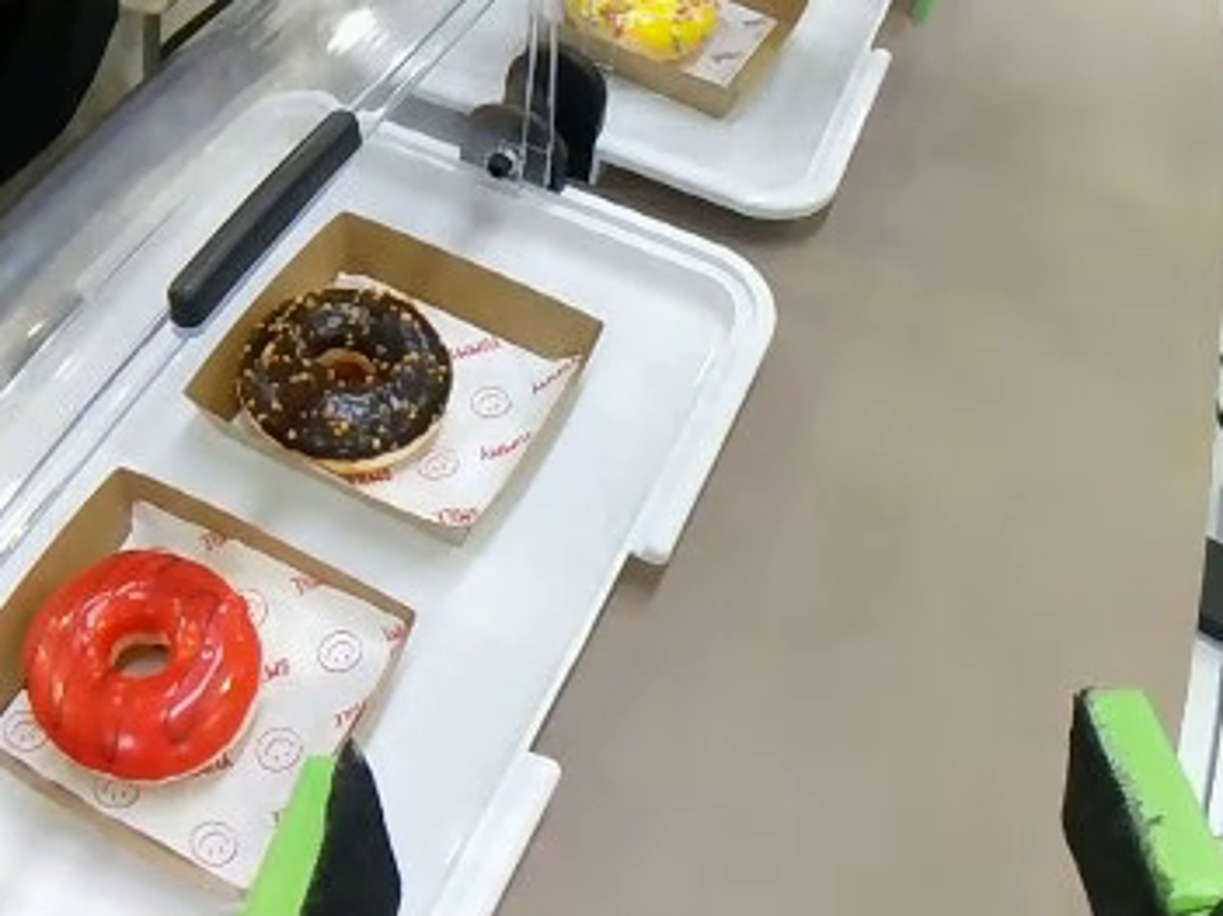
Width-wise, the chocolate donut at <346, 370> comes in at 3.4 inches.
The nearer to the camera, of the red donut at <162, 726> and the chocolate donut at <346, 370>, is the red donut.
